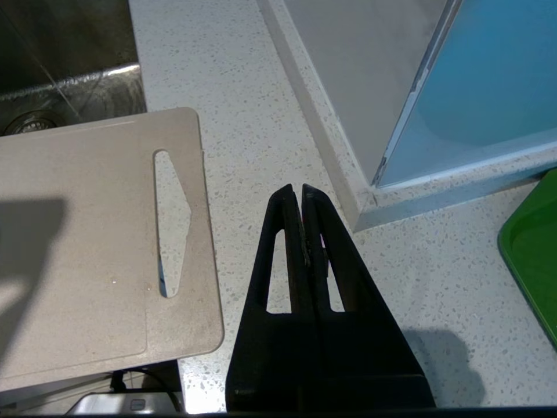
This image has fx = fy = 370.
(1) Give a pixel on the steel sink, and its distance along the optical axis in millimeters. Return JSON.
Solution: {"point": [7, 63], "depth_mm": 663}
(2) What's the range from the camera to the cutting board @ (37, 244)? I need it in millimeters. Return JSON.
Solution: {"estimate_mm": 350}
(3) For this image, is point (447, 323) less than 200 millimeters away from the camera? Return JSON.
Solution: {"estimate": false}
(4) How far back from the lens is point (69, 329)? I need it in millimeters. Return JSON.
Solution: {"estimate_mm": 312}
